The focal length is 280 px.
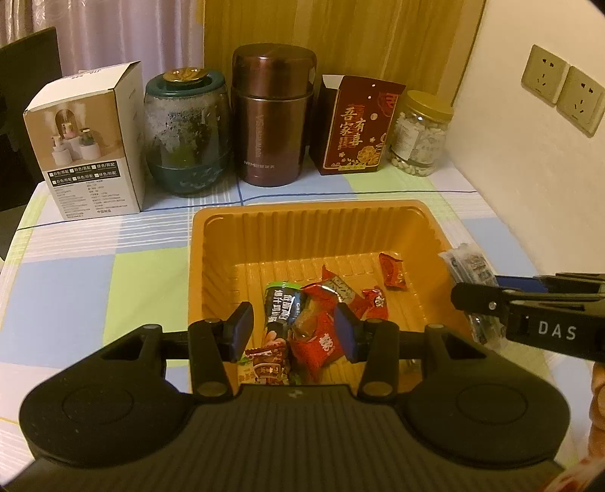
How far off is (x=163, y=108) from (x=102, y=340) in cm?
26.3

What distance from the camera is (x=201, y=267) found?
0.767 ft

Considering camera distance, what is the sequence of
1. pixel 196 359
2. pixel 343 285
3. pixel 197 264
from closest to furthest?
pixel 196 359
pixel 197 264
pixel 343 285

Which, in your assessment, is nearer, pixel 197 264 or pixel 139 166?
pixel 197 264

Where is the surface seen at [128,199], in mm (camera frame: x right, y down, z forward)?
(-219, -52, 323)

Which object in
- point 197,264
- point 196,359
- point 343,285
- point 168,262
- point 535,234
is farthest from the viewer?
point 535,234

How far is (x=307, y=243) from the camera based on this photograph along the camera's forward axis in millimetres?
318

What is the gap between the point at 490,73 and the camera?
0.38m

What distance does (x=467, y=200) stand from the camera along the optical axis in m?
0.46

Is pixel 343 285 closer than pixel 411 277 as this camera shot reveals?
Yes

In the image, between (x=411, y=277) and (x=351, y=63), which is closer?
(x=411, y=277)

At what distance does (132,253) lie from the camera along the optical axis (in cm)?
30.2

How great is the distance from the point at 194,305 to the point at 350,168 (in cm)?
33.7

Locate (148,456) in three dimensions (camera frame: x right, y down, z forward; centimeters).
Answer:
(-2.7, 4.0, 3.5)

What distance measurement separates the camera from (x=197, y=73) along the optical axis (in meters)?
0.29

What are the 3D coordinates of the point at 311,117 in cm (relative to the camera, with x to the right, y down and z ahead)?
(2.2, -17.5, 38.2)

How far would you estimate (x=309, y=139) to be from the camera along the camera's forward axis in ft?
1.48

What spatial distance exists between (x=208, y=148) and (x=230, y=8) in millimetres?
207

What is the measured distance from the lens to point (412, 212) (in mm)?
319

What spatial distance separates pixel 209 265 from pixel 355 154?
0.29m

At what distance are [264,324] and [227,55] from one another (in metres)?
0.36

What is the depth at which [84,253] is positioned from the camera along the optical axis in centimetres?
28.8

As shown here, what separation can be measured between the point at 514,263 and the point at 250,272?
41.9 cm
